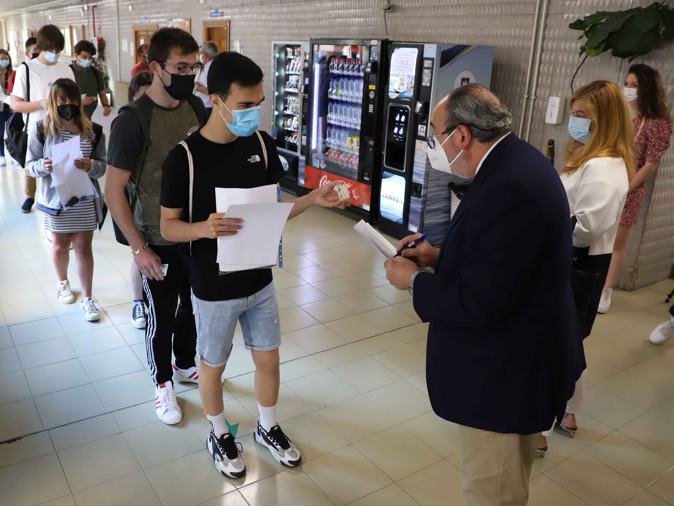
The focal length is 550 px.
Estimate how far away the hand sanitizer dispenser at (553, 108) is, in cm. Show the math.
Edges: (556, 96), (552, 124)
Actual size ~ 24.5 cm
Apparent size = sqrt((556 - 552)**2 + (124 - 96)**2) = 28 px
Distance from the camera = focal length * actual size / apparent size = 550 * 24.5 / 28 = 481.2 cm
